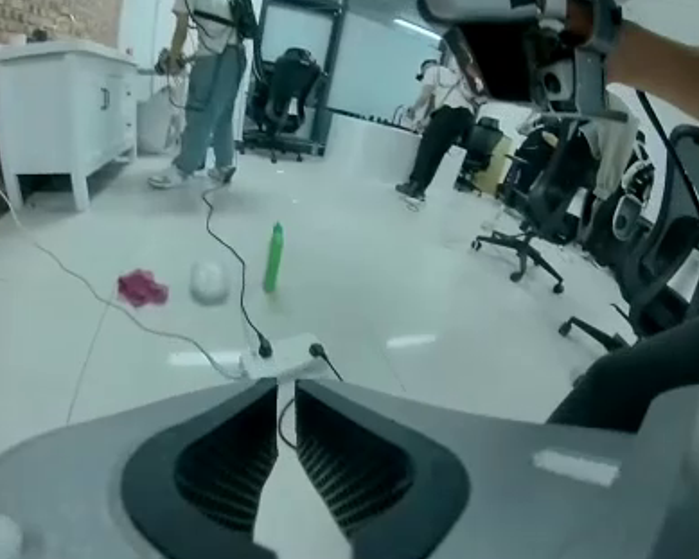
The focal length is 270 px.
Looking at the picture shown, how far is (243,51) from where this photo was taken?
1.16 m

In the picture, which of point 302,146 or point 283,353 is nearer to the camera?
point 283,353

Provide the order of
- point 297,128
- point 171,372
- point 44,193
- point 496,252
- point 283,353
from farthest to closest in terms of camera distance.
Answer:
1. point 297,128
2. point 496,252
3. point 44,193
4. point 283,353
5. point 171,372

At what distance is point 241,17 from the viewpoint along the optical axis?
1.02 m

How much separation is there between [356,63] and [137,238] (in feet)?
10.78

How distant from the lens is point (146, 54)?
64.69 inches

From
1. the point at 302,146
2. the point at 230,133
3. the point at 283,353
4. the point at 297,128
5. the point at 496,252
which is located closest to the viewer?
the point at 283,353

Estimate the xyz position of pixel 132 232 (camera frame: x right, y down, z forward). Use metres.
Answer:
(-0.910, -0.184, 0.894)

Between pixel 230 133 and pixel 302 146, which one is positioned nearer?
pixel 230 133

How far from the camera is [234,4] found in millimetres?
958

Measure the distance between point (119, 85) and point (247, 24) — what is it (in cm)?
85.9

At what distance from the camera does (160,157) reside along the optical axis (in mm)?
1795

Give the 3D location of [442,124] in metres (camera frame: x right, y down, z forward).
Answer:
(0.872, -1.313, 2.175)

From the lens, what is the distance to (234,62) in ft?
3.76

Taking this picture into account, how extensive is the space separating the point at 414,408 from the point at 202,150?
1.76 m

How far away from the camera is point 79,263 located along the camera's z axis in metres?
0.66

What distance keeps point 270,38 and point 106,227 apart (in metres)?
2.86

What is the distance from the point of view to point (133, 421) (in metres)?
0.06

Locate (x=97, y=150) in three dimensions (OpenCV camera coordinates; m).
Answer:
(-1.275, -0.663, 0.912)

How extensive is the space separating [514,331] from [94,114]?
220.9 cm

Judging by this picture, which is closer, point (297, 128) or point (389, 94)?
point (297, 128)

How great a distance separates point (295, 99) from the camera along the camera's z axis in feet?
7.32

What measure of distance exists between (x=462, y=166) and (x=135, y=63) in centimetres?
385.6
